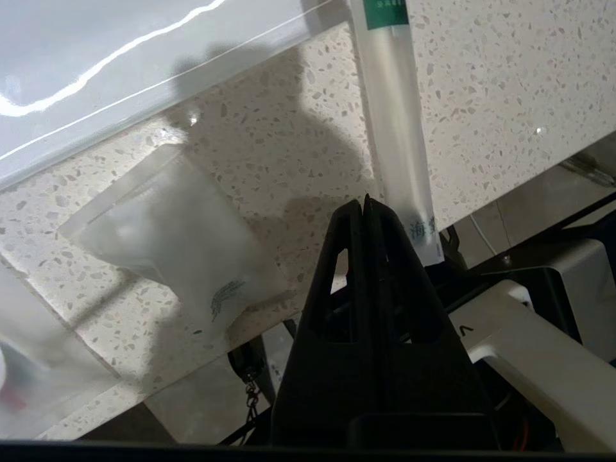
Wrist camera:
Depth of the flat sachet at (173, 237) from the viewer?
[1] 7.6 inches
[2] 3.8 inches
[3] 1.9 inches
Answer: [1] 7.6 inches
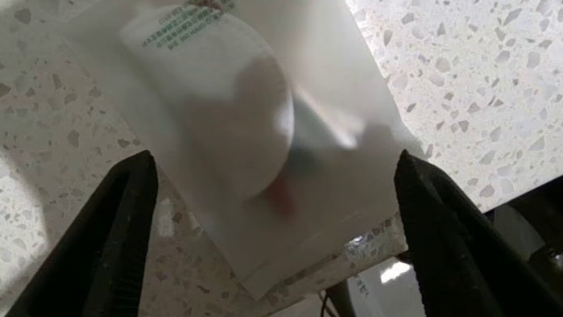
Depth of the flat translucent sachet at (242, 87) from the viewer?
[1] 3.0 inches
[2] 5.5 inches
Answer: [2] 5.5 inches
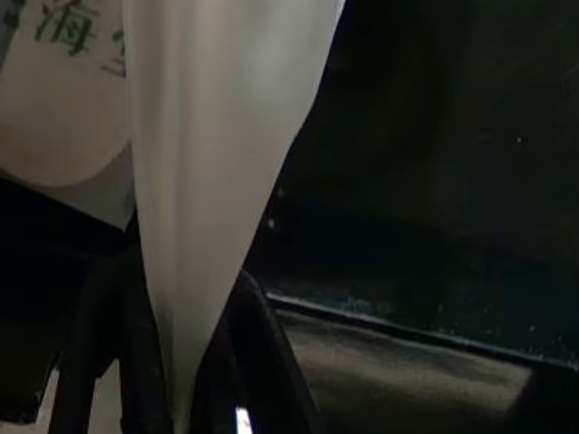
Depth of point (377, 184) from the viewer?
[1] 13.9 inches
[2] 3.3 inches
[3] 6.7 inches
Answer: [3] 6.7 inches
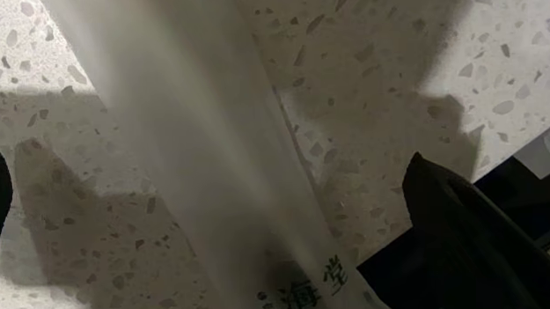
Depth of the stick pack at (197, 101) from the viewer?
[1] 41.7 inches
[2] 4.8 inches
[3] 9.9 inches
[4] 20.3 inches
Answer: [2] 4.8 inches
